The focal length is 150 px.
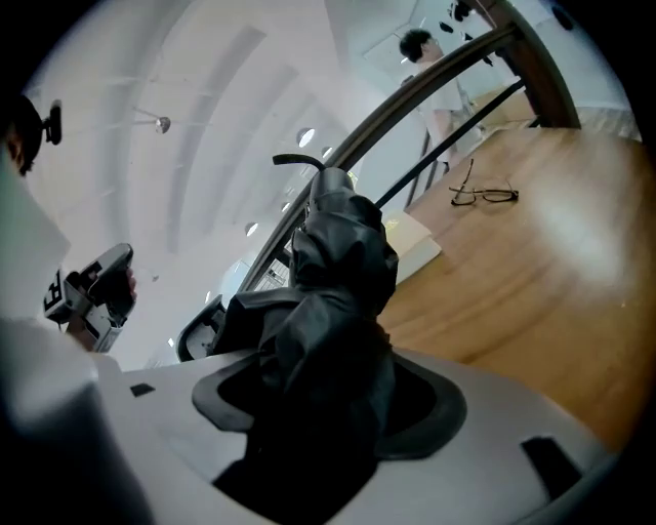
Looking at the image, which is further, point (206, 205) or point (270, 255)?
point (206, 205)

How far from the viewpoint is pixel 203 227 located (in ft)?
11.874

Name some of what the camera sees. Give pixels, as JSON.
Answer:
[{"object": "black umbrella", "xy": [330, 297]}]

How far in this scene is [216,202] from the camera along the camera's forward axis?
3612mm

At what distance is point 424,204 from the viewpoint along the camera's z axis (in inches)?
15.14

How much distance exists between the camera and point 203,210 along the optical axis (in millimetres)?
3322

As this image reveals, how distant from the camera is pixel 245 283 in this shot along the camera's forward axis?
2.555ft

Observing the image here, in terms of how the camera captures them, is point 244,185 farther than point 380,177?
Yes

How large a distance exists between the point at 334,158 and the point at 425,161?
313 mm

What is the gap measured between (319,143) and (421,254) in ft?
21.208

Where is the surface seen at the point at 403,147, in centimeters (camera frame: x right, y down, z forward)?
(82.1, -128.7, 135.4)

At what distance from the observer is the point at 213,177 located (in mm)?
2969

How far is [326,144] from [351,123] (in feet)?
4.154

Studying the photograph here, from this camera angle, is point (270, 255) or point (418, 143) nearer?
point (270, 255)

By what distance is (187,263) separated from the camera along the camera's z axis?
359.0cm

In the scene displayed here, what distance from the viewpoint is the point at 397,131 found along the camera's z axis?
50.39 inches

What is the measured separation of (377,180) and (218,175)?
381.8cm

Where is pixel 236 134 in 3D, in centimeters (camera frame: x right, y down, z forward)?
(-204.0, -289.0, 253.3)
